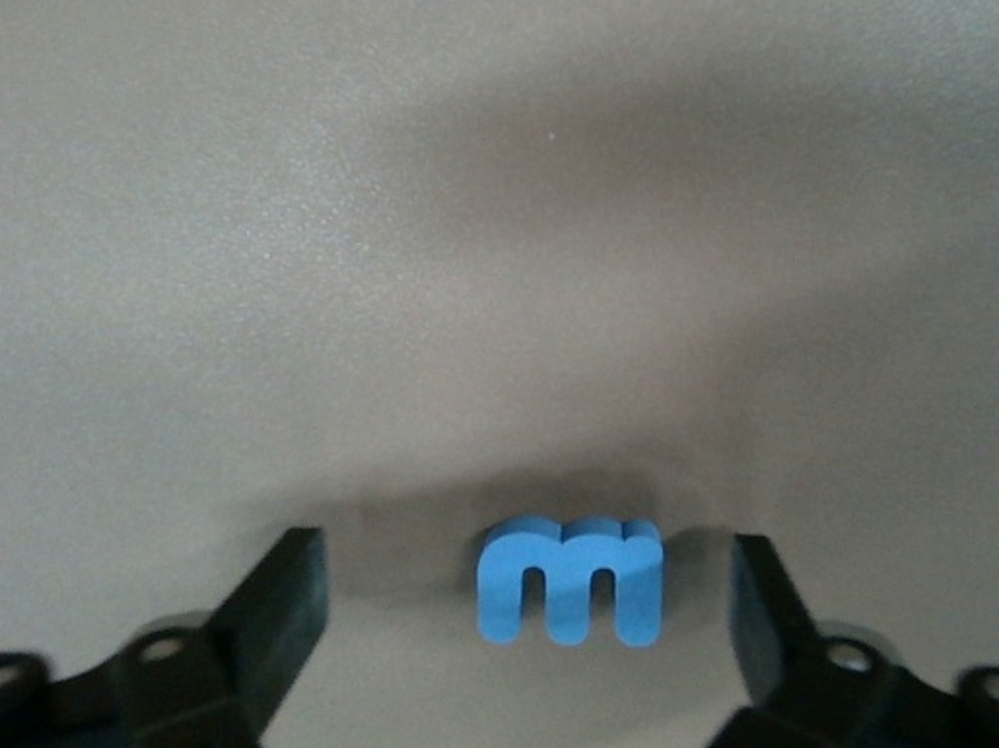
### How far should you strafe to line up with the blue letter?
That's 1.1 cm right.

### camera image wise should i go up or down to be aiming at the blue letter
Direction: up.

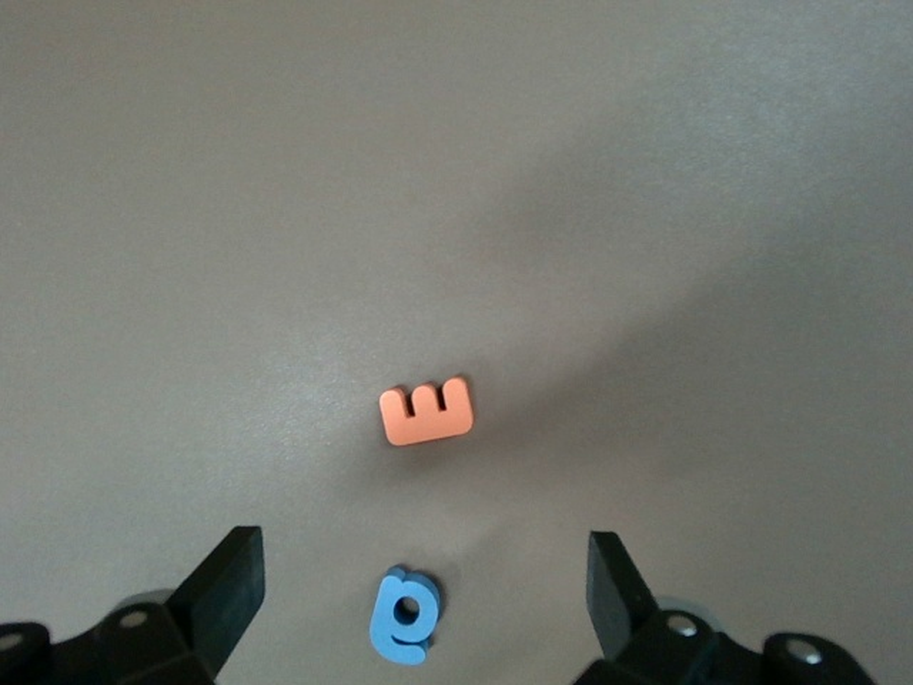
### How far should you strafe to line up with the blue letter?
That's 1.2 cm left.

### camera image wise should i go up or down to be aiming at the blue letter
Direction: down.

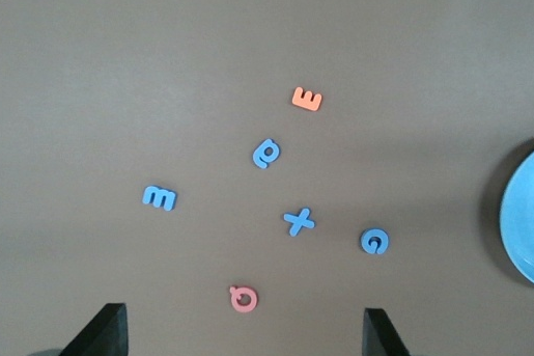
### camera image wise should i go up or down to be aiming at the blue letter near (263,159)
Direction: up.

